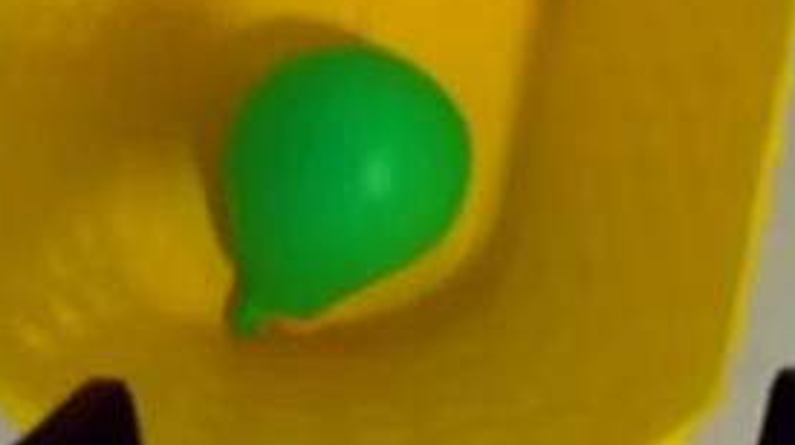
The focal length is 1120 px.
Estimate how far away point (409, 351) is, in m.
0.338
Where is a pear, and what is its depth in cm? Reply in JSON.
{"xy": [342, 180], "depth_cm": 29.2}
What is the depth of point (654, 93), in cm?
30.7
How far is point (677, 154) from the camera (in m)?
0.294
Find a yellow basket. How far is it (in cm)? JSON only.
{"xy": [680, 7], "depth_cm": 29.9}
